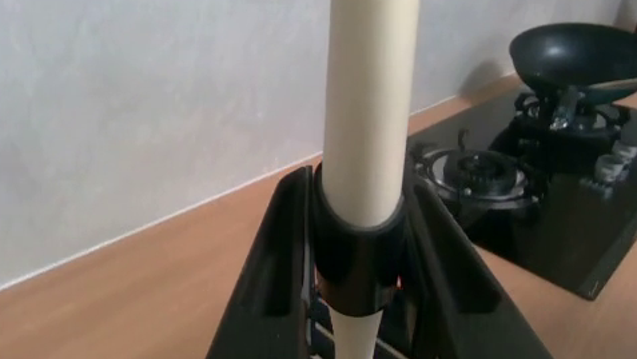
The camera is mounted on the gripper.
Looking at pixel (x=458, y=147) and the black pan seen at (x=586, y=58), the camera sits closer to pixel (x=458, y=147).
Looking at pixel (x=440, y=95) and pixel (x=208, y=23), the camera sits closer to pixel (x=208, y=23).
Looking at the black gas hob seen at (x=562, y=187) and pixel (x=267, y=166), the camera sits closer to the black gas hob seen at (x=562, y=187).
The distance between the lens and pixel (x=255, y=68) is 0.707 metres.
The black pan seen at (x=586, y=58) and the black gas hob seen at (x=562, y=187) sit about 0.407 metres from each other.
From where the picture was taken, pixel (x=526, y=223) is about 0.619 metres away.
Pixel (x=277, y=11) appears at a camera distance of 0.696 metres.
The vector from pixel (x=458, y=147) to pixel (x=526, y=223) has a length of 0.214 metres.
